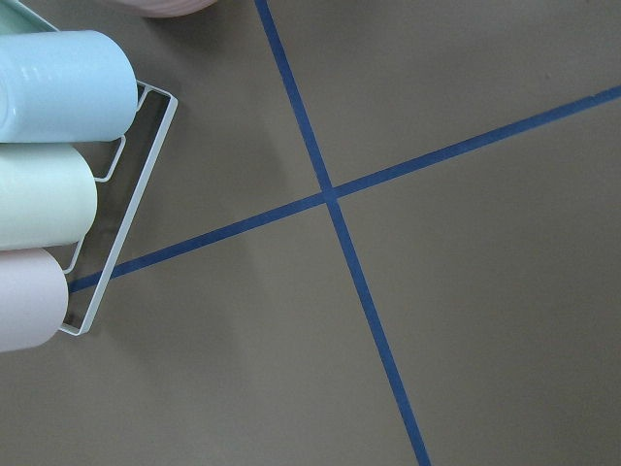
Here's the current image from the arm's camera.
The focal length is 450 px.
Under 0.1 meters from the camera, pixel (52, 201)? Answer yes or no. No.
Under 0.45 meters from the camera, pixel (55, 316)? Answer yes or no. Yes.
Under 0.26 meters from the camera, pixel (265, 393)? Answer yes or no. No.
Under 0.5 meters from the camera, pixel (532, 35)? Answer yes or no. Yes.
